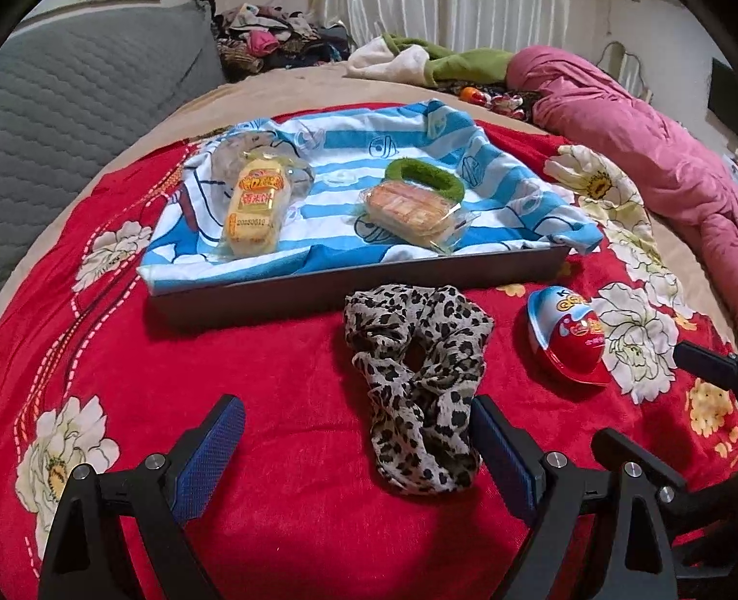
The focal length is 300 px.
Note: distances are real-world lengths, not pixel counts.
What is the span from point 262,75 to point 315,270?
1.493 meters

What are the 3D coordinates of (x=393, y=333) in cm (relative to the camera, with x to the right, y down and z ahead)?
(1.1, 1.5, 13.5)

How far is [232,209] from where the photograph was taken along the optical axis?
191 mm

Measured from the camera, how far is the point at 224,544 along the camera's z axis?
0.088 meters

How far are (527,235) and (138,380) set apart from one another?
12.13 inches

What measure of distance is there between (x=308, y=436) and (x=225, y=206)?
0.225 meters

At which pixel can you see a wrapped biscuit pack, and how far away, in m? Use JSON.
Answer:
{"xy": [409, 213], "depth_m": 0.200}

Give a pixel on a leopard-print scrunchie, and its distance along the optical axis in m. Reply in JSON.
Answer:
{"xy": [419, 379], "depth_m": 0.122}

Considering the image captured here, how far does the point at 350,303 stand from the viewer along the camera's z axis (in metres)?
0.150

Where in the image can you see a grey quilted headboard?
(73, 94)

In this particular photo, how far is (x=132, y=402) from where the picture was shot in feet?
0.429

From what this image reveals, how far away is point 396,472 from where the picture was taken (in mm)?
108

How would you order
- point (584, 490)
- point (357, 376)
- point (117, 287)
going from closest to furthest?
point (584, 490) < point (357, 376) < point (117, 287)

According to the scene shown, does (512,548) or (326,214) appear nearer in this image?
(512,548)

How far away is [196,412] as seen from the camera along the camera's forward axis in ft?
0.443

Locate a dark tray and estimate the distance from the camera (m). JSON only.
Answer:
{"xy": [354, 285], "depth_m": 0.175}

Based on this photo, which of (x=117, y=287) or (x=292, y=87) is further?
(x=292, y=87)

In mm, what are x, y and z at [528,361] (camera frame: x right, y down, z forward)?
(96, 36, 159)

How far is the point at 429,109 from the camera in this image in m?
0.305

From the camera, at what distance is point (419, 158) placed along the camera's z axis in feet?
1.052

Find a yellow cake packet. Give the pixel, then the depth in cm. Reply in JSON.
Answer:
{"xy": [254, 207], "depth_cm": 19.2}

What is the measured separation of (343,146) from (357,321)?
0.260 meters
